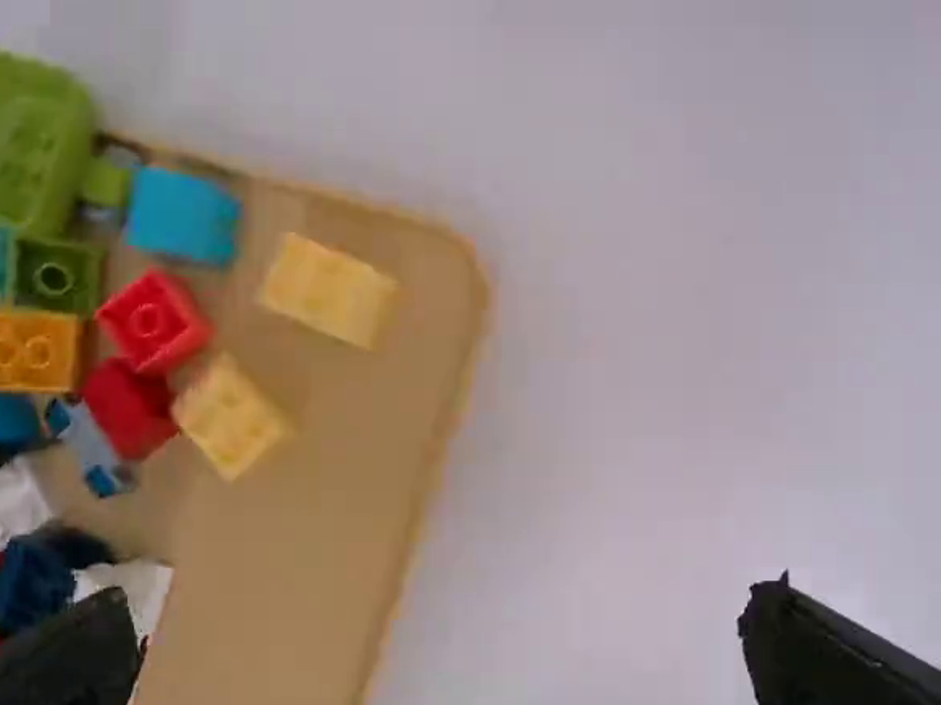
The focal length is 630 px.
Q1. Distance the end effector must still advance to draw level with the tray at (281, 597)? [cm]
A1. 13

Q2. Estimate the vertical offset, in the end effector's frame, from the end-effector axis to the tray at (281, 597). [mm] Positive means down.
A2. 123

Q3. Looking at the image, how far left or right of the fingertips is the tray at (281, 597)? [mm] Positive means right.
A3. -67

